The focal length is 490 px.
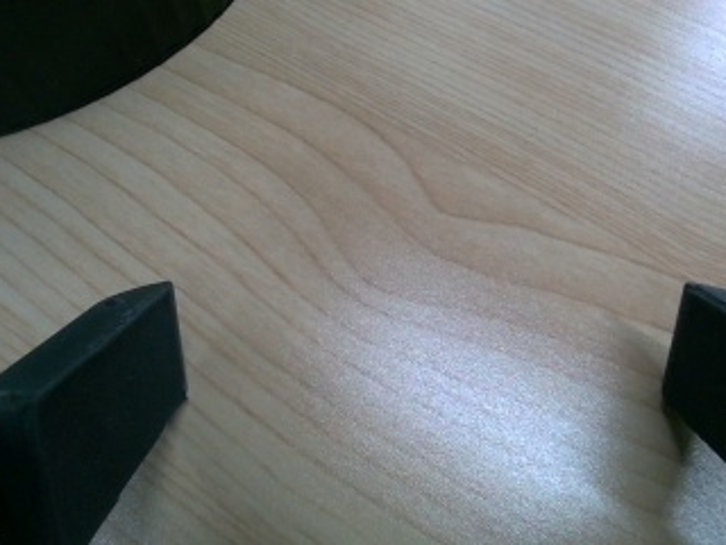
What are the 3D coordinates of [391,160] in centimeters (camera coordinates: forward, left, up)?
(12.3, -0.7, 2.8)

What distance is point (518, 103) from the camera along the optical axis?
130 millimetres

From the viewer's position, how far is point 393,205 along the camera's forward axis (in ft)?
0.384

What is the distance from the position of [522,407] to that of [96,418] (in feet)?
0.240

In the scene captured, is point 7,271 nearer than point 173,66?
Yes

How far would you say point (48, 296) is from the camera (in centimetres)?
11.0

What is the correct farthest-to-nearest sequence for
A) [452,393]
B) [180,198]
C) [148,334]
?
[180,198]
[452,393]
[148,334]

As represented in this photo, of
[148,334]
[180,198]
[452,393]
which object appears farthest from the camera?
[180,198]

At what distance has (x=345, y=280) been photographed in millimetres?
109

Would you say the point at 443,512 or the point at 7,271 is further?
the point at 7,271

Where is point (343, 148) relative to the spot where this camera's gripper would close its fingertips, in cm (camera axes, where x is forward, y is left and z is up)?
(1.3, 1.7, 4.0)

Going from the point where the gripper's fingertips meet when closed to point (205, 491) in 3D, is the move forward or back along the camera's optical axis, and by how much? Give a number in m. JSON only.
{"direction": "back", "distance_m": 0.021}

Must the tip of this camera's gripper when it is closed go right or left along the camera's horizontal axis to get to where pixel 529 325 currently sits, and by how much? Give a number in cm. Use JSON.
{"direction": "right", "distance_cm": 2.3}

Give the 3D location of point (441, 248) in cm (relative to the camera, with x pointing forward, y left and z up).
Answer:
(11.1, -1.8, 0.5)

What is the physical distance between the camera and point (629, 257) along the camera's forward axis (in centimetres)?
10.9

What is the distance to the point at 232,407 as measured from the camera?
0.320ft

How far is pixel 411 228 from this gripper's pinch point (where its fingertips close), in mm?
19

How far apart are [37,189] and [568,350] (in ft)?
0.425

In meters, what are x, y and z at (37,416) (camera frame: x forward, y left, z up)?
(0.054, 0.035, -0.016)

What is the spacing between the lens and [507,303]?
10.5 cm

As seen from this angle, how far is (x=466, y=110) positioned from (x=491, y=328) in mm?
61

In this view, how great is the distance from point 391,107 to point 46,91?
0.087m

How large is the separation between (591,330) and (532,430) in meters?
0.025

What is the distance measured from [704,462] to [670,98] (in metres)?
0.093

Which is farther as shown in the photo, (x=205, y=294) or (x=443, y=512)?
(x=205, y=294)

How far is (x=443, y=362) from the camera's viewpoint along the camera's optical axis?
10.0 cm

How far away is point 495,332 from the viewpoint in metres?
0.102
